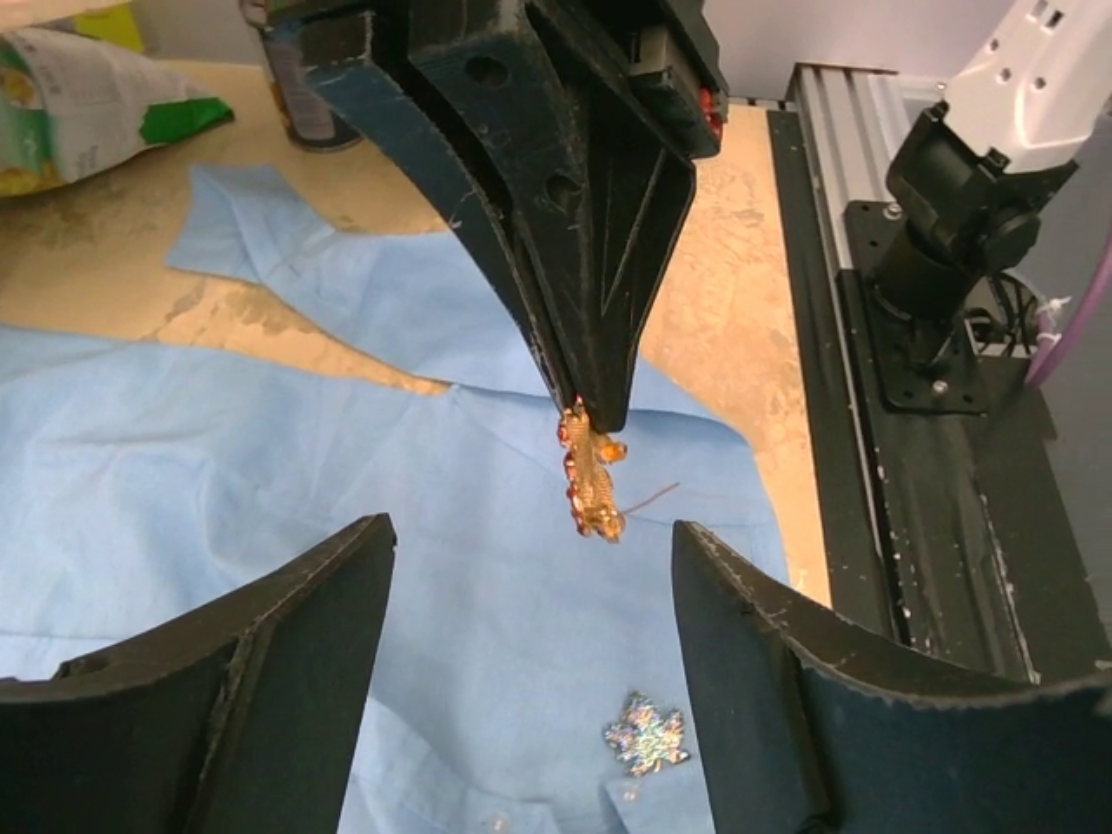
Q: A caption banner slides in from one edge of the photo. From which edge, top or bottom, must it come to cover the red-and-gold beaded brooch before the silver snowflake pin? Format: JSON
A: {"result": "top"}
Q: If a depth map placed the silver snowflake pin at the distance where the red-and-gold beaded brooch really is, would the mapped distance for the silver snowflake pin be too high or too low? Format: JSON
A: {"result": "too low"}
